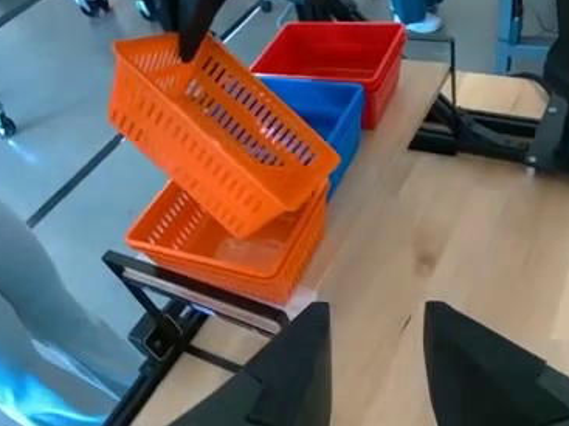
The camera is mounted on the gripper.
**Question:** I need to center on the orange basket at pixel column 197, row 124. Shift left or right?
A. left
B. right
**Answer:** A. left

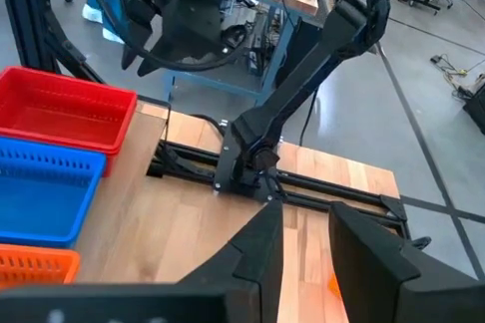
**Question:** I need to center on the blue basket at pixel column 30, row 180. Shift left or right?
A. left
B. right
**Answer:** A. left

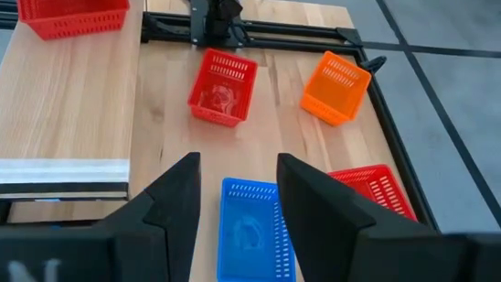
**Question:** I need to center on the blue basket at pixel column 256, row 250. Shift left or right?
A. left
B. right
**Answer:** B. right

